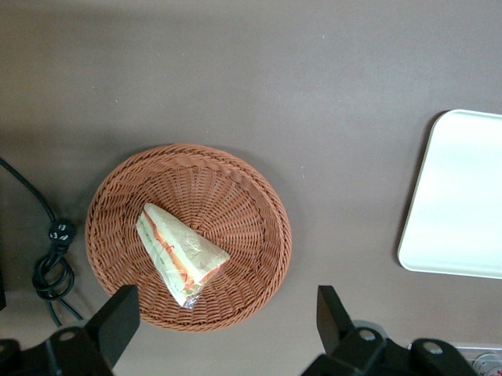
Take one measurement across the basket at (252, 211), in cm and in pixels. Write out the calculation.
Actual size ≈ 29.3 cm
Edge pixels: (106, 177), (271, 296)
Apparent size = √((271 - 106)² + (296 - 177)²) = 203 px
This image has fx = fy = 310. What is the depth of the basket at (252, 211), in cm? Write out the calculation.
Depth = focal length · actual size / apparent size = 310 · 29.3 / 203 = 44.7 cm
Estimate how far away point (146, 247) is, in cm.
43.1
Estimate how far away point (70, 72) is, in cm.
41.8
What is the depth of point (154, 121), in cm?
43.9
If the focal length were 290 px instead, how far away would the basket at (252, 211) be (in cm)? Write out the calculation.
Depth = focal length · actual size / apparent size = 290 · 29.3 / 203 = 41.9 cm
